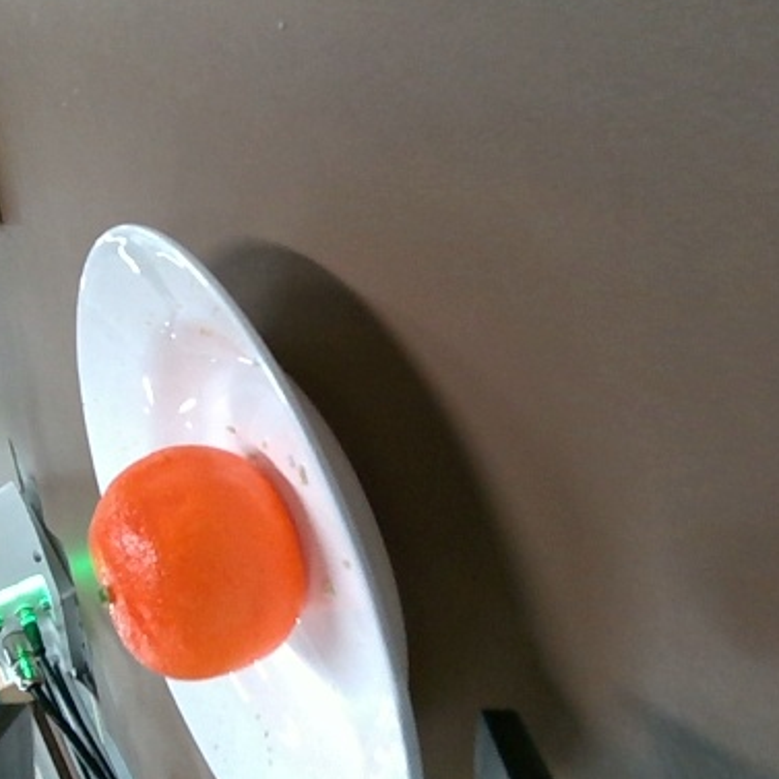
- What two moves in the plane at right angles to the fingers would put the TCP in line with the white glossy plate @ <304, 736> (centimeters)?
= right 0.9, then down 5.2
- Is the gap between the fingertips and the orange @ <195, 550> smaller than 10cm?
= yes
- What forward advance puts the fingertips level with the white glossy plate @ <304, 736> (centimeters)? Number only.
= 9.8
